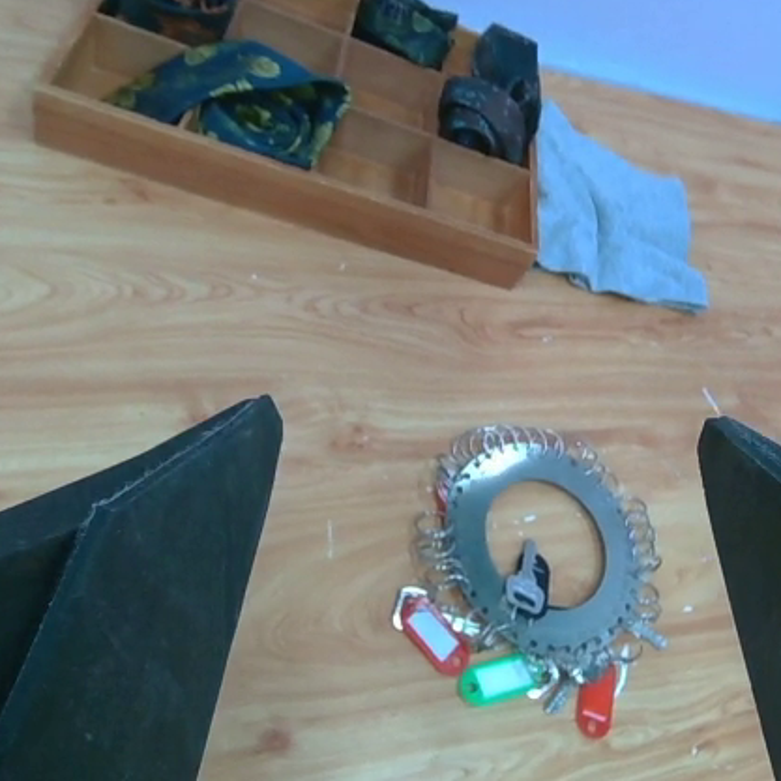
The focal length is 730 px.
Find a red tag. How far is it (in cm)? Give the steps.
Position in the image: (426, 626)
Opposite edges: (405, 603), (463, 669)
Size in the image = sqrt((463 - 405)^2 + (669 - 603)^2) = 88 px
Real size: about 4.8 cm
Depth = focal length * real size / size in the image = 730 * 4.8 / 88 = 39.8 cm
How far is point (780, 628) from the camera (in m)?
0.108
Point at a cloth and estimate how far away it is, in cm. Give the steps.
Position in the image: (255, 102)
Opposite edges: (160, 65), (334, 123)
Size in the image = sqrt((334 - 160)^2 + (123 - 65)^2) = 183 px
Real size: about 12.8 cm
Depth = focal length * real size / size in the image = 730 * 12.8 / 183 = 51.1 cm
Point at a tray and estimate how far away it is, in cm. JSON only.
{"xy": [388, 143], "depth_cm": 57.8}
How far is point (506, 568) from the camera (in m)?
0.451
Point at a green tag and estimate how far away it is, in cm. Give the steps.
Position in the image: (501, 678)
Opposite edges: (458, 690), (531, 671)
Size in the image = sqrt((531 - 458)^2 + (690 - 671)^2) = 75 px
Real size: about 4.3 cm
Depth = focal length * real size / size in the image = 730 * 4.3 / 75 = 41.9 cm
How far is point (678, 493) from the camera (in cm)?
54.3
